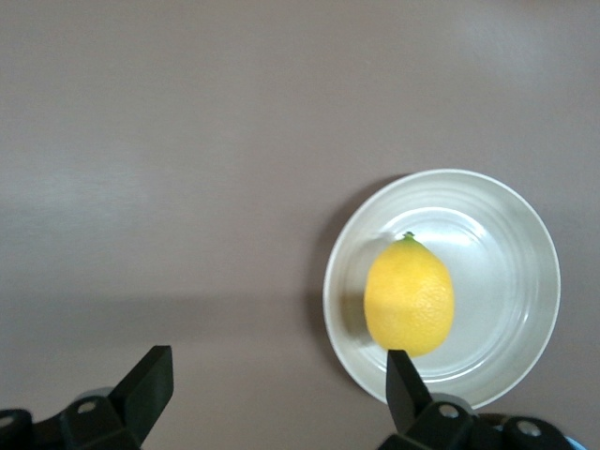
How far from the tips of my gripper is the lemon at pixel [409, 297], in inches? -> roughly 4.6 inches
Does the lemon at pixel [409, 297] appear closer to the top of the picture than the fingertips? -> yes
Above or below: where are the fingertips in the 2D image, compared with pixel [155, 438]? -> above
